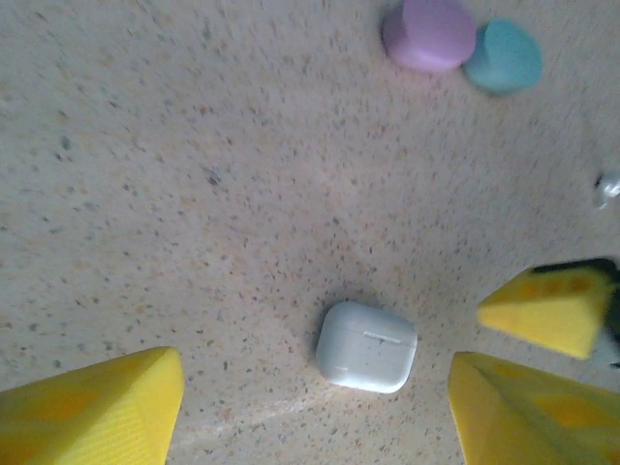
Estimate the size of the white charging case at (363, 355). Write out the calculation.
Physical size ≈ 4.3 cm
Edges: (356, 387), (376, 308)
Size in the image = √((376 - 356)² + (387 - 308)²) = 81 px
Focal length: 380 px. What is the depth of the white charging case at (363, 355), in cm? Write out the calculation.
Distance from the camera = focal length · physical size / size in the image = 380 · 4.3 / 81 = 20.2 cm
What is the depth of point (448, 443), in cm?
25.0
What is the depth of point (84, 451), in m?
0.059
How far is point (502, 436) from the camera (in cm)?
7.0
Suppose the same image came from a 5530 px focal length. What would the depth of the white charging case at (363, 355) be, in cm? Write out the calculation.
Distance from the camera = focal length · physical size / size in the image = 5530 · 4.3 / 81 = 293.6 cm
